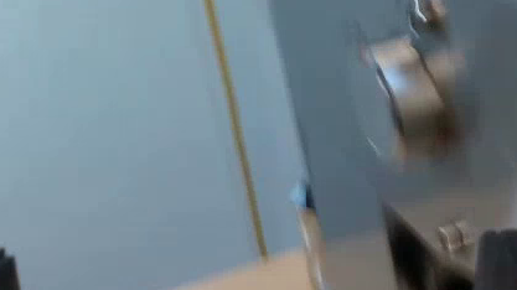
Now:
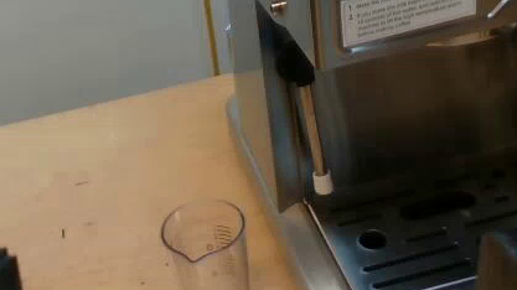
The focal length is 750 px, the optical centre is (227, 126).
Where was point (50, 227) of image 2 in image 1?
out of view
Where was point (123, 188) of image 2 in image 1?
out of view
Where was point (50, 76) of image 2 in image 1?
[69, 245]
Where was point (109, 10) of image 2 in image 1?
[136, 166]
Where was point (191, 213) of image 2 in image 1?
out of view
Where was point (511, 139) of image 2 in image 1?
out of view
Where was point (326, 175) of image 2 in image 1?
out of view
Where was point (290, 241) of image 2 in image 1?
out of view
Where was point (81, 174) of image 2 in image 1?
out of view
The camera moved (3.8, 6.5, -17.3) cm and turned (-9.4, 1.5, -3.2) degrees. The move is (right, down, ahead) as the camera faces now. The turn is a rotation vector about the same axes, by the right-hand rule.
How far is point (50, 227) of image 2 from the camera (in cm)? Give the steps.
Same point in image 1: out of view, so can't triangulate
Depth ~ 64.6 cm
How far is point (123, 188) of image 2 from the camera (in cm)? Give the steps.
Same point in image 1: out of view, so can't triangulate
Depth ~ 68.0 cm
